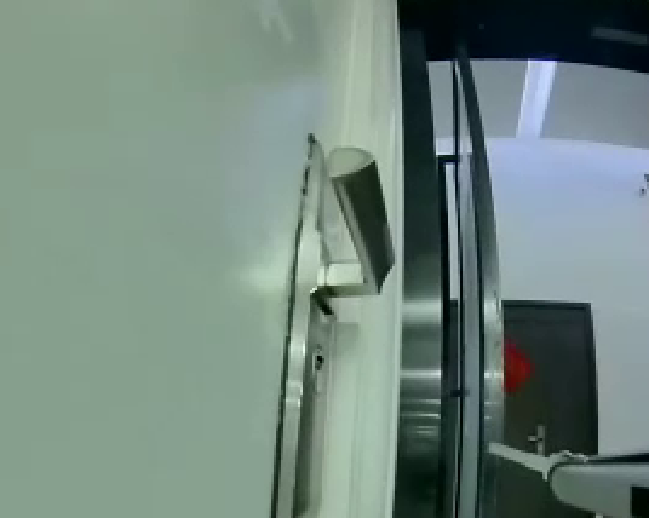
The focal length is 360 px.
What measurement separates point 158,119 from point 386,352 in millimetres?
281

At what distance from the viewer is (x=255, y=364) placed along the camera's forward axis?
204 millimetres

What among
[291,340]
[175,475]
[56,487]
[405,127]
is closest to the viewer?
[56,487]

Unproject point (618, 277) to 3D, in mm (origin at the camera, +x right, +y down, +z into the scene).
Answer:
(2601, -37, 2827)

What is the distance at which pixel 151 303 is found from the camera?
0.137 m

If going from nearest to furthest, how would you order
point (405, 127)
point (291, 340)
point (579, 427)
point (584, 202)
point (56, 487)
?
point (56, 487)
point (291, 340)
point (405, 127)
point (579, 427)
point (584, 202)

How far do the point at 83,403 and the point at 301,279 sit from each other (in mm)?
184

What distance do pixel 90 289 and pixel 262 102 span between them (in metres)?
0.181

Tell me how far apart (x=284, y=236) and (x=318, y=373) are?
0.340 ft

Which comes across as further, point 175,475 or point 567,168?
point 567,168

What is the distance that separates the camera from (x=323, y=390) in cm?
27.4

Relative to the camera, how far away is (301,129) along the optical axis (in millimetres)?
313

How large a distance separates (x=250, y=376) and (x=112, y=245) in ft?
0.356

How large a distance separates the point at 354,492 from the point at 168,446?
0.205m

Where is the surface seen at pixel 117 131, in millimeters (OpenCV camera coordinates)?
(-72, -50, 130)

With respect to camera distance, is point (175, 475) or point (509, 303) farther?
point (509, 303)

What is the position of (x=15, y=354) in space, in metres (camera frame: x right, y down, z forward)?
(-0.083, 0.018, 0.081)

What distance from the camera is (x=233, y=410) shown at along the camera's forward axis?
175 mm

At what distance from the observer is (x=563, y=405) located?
2.433 m

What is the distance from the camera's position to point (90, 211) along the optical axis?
11.5 cm

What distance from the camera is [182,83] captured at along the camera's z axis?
0.171 metres

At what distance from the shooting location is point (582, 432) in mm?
2296
